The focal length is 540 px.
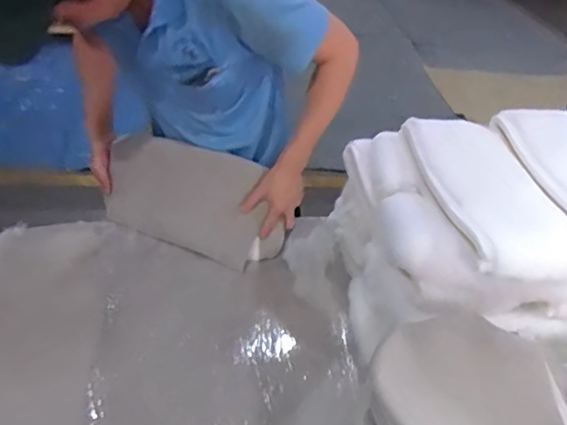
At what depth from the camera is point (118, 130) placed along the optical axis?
4.278 feet

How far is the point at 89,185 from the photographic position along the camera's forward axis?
8.859 feet

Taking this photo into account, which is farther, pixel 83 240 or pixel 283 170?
pixel 83 240

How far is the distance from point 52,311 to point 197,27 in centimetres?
61.3

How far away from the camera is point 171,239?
121.9cm

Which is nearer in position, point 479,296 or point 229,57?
point 479,296

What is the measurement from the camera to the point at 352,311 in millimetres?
1014

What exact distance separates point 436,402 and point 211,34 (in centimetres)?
67.7

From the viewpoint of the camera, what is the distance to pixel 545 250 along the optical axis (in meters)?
0.770

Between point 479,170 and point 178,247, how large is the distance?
0.657m

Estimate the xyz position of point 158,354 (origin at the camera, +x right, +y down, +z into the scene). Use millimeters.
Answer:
(-217, 248, 961)

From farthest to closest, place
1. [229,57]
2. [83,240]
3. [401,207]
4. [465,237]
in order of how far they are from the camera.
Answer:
[83,240] → [229,57] → [401,207] → [465,237]

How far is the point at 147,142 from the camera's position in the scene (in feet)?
3.978

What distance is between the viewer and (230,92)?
105.1 centimetres

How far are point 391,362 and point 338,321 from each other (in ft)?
1.056

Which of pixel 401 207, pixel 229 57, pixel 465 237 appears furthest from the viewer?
pixel 229 57

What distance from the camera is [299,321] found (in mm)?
1044

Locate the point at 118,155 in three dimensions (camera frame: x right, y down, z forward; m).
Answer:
(-0.365, -0.127, 1.230)

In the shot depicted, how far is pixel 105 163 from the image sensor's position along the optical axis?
48.07 inches

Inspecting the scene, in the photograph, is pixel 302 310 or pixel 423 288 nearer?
pixel 423 288

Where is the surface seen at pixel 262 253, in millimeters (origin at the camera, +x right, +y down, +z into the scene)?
(-46, 89, 1184)

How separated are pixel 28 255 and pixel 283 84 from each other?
642 mm

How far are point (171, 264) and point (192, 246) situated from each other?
2.56 inches
